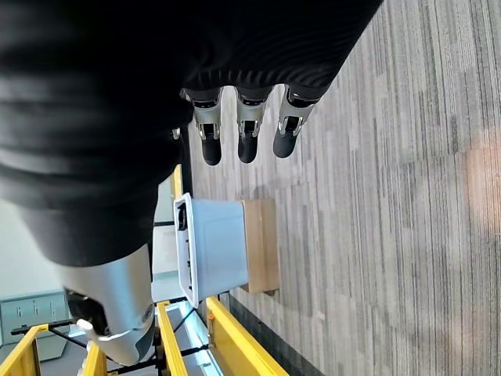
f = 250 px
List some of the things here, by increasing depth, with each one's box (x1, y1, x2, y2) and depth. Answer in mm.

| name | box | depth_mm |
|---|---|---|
| white plastic bin | [174, 193, 248, 308] | 1034 |
| cardboard box | [242, 199, 279, 293] | 1134 |

